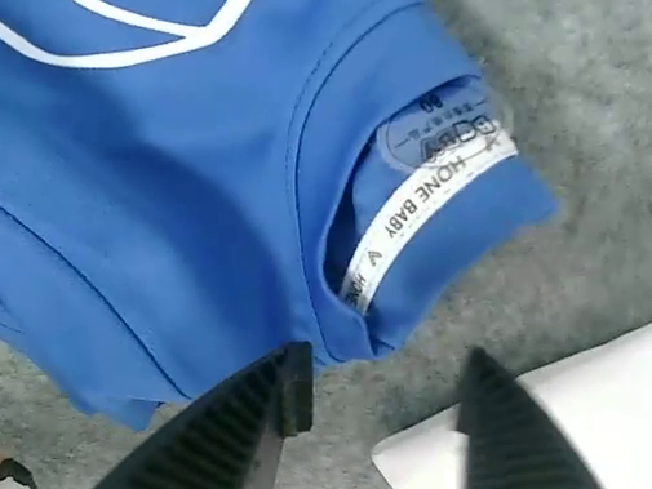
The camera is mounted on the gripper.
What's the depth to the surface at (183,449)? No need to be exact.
10 centimetres.
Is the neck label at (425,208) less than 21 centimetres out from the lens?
Yes.
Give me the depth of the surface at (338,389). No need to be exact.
22 centimetres.
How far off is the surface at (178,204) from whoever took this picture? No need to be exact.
18 centimetres.
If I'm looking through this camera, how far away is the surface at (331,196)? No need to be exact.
17 centimetres.
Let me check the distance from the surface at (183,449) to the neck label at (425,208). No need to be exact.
9 centimetres.
